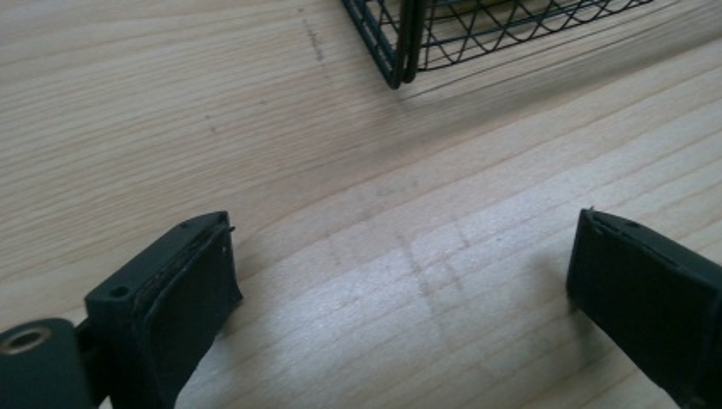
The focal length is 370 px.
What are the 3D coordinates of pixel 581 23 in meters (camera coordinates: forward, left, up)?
(0.137, -0.082, 0.068)

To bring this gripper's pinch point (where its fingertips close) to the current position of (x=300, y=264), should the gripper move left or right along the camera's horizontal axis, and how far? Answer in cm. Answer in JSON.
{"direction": "left", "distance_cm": 2.6}

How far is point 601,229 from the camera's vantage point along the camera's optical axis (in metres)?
0.075

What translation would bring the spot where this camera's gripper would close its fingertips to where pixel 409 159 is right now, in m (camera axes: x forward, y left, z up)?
(0.001, -0.005, 0.022)

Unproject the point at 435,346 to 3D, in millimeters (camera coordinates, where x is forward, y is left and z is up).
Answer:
(92, -18, -35)

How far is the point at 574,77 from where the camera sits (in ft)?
0.416

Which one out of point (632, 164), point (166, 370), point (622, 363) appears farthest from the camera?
point (632, 164)

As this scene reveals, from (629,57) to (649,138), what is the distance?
0.035 metres

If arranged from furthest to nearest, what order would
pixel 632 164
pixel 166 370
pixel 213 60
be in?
pixel 213 60, pixel 632 164, pixel 166 370

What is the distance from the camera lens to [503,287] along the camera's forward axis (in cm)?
9.7

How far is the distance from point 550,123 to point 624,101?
28 millimetres

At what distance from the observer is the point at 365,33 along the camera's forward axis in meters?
0.129

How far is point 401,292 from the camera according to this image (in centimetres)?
9.8

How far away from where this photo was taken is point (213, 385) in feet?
0.293

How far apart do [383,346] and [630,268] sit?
0.183 feet

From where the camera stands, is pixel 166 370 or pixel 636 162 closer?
pixel 166 370

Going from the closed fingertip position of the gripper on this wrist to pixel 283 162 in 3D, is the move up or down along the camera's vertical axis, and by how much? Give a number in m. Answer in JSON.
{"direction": "up", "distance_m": 0.021}

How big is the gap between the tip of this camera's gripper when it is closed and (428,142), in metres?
0.030

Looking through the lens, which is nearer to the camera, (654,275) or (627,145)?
(654,275)

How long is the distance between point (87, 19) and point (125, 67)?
3.4 cm

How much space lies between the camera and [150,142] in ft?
0.394

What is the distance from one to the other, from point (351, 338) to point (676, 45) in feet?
0.501

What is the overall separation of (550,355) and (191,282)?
84mm

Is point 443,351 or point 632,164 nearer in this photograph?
point 443,351

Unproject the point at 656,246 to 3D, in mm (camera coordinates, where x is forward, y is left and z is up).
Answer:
(67, -54, -8)

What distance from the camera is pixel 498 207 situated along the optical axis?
107 mm

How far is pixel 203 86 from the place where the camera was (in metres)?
0.130
